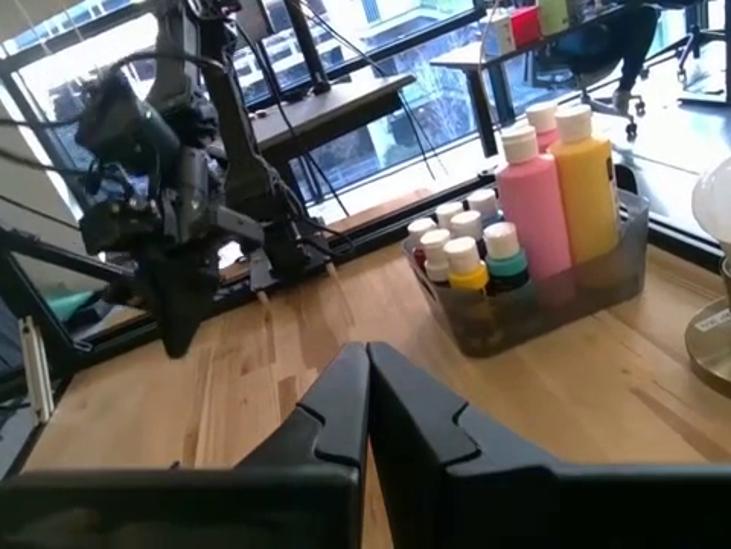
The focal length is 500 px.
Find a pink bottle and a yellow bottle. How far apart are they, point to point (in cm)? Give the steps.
Pink bottle: pixel (532, 205), depth ≈ 41.5 cm
Yellow bottle: pixel (582, 151), depth ≈ 40.1 cm
Gap across the image ≈ 5.5 cm
Depth gap = 41.5 − 40.1 = 1.4 cm
Straight-line distance = √(gap across the image² + depth gap²) = √(5.5² + 1.4²) = 5.7 cm
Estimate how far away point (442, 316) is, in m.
0.471
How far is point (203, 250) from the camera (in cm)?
42.5
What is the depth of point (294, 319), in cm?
63.3
